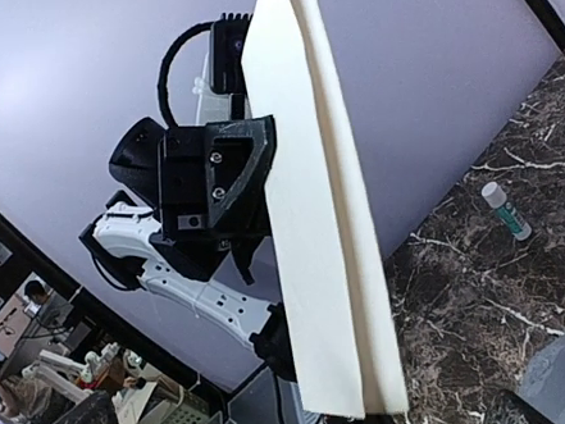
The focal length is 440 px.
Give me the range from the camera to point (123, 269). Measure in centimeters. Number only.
58.0
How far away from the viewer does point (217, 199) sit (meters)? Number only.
0.241
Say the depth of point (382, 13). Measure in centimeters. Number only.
69.3
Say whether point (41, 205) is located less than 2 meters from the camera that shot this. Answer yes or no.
yes
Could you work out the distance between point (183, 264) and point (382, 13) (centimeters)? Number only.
55.9
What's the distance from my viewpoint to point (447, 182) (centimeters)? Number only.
77.2
